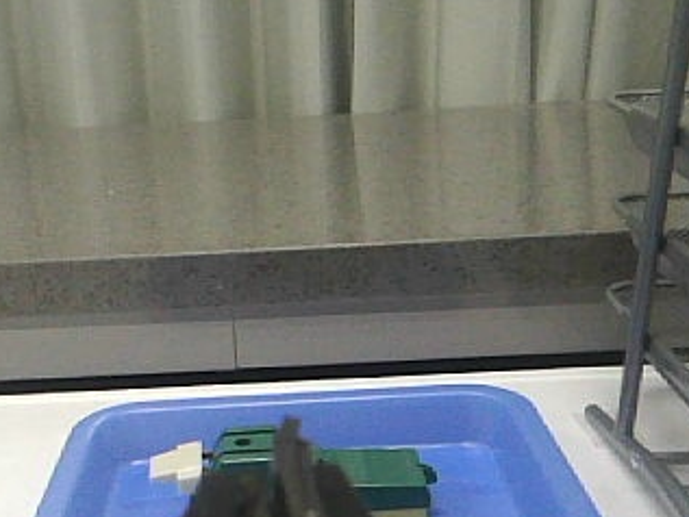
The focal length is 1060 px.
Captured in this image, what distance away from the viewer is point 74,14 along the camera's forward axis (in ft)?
4.149

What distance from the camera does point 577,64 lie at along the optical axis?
1.323 metres

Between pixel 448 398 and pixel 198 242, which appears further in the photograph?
pixel 198 242

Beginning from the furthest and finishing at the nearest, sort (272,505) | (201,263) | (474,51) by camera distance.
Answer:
(474,51)
(201,263)
(272,505)

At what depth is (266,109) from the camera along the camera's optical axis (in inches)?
53.17

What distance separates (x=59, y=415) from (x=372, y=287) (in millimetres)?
225

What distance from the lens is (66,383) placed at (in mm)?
736

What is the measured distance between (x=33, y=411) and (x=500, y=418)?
0.307 meters

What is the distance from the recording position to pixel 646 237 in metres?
0.544

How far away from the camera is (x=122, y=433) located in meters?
0.608

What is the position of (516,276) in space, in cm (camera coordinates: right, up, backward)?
(11.4, -1.3, -72.3)

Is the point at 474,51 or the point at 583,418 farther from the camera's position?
the point at 474,51

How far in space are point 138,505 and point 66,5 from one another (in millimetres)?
855

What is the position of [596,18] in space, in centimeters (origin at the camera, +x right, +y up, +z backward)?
(30.1, 28.7, -132.1)

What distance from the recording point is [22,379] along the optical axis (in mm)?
735

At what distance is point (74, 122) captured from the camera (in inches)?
51.51

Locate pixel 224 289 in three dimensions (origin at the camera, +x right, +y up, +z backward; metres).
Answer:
(-0.081, -0.021, -0.715)

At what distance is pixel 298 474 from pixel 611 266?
0.638m

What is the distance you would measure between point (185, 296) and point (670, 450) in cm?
31.9

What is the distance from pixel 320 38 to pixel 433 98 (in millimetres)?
157

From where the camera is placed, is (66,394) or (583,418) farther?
(66,394)

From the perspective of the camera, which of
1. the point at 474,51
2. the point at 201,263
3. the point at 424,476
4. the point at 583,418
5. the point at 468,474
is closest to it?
the point at 424,476

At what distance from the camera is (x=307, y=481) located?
0.360 ft
